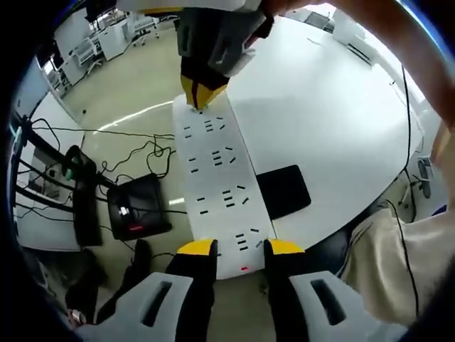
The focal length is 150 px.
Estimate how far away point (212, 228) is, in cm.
12.8
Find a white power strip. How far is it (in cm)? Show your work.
Position in the image: (226, 209)
Edges: (185, 194), (253, 171)
Apparent span = sqrt((253 - 185)^2 + (194 - 171)^2) = 72 px
Physical span ≈ 7.0 cm
Depth = focal length * physical span / apparent span = 150 * 7.0 / 72 = 14.6 cm
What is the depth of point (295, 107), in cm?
20.6
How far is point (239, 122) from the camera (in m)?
0.183
